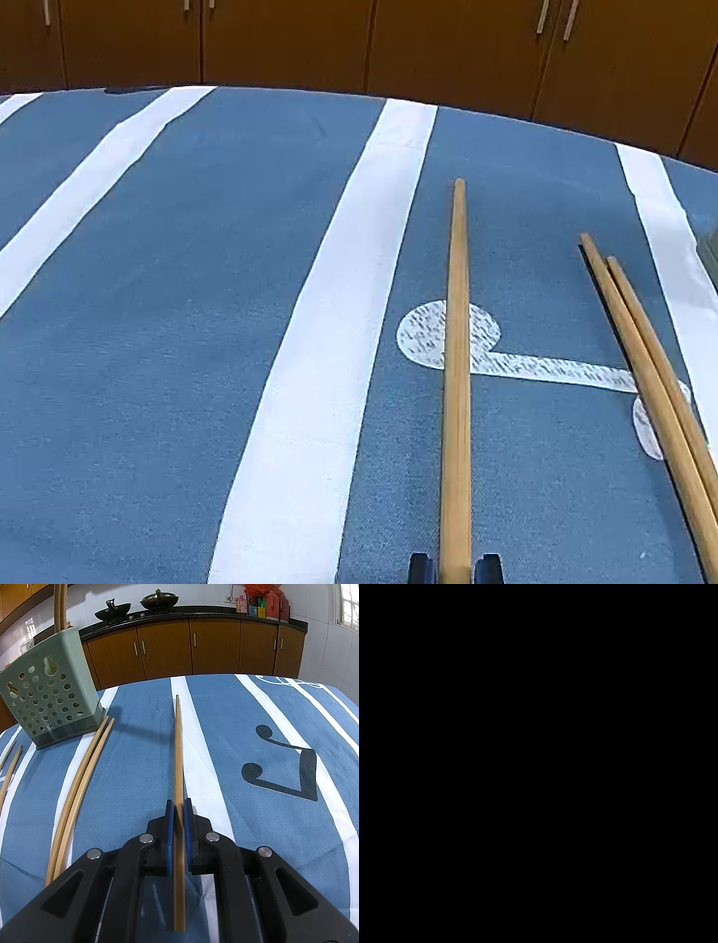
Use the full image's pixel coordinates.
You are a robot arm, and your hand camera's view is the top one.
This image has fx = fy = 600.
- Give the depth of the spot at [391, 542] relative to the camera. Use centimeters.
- 12.9cm
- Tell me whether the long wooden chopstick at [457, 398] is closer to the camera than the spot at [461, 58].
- yes
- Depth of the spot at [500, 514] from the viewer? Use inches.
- 5.3in
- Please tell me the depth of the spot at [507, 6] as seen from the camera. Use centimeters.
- 117.0cm
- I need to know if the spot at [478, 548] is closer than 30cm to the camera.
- yes
